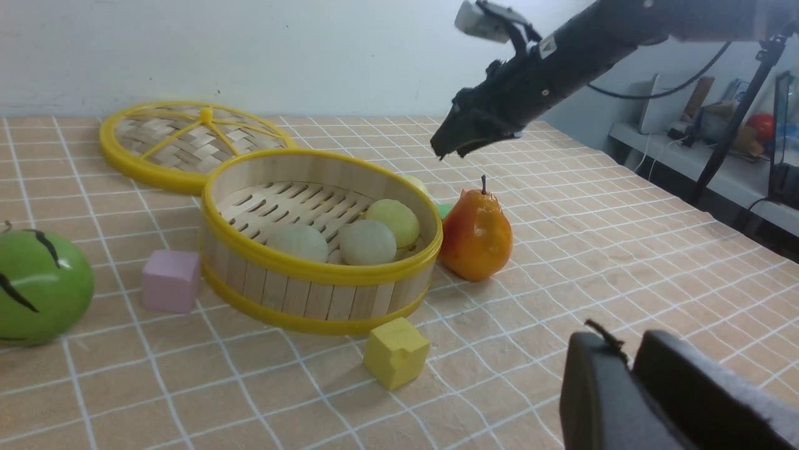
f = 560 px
- Thinking about their actual sizes, which is smaller, the basket located at (273, 188) or the pink block located at (170, 280)?
A) the basket B) the pink block
- B
- In the image, is the basket located at (273, 188) down or up with respect to the pink block located at (170, 280)?
A) down B) up
- B
